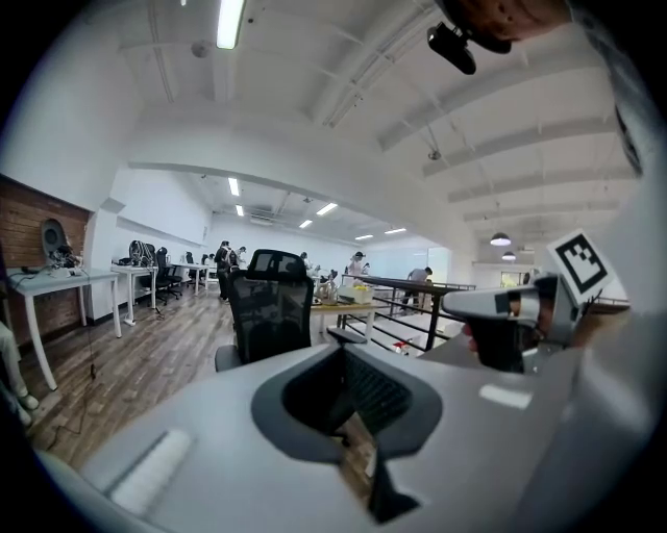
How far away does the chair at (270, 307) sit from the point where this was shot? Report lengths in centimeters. 83
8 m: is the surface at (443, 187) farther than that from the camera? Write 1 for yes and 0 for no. 0
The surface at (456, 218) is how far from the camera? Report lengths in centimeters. 479
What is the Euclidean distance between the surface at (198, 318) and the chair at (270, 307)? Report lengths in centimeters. 248
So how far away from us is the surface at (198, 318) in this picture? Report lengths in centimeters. 209
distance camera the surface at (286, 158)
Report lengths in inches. 75
